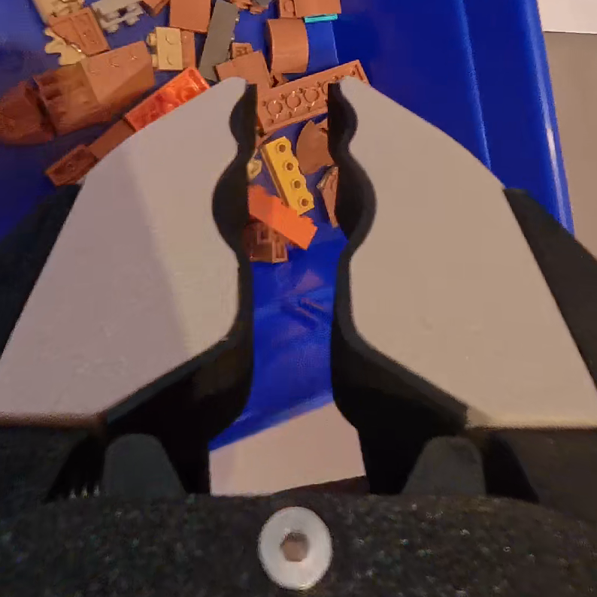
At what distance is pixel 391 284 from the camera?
8.1 centimetres

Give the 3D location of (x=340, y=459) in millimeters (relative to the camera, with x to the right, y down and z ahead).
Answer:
(18, 62, 288)

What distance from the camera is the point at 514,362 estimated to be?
74 mm

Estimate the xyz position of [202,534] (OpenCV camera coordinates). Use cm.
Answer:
(-0.8, 1.8, 5.8)

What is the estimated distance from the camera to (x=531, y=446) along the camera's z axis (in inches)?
2.69

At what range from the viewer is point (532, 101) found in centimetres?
17.5

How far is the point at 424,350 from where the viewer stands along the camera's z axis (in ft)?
0.24

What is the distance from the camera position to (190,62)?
0.715ft

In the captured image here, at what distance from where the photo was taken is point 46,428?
0.223 ft

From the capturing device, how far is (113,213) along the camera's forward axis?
8.9 cm

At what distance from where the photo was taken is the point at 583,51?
0.31 metres
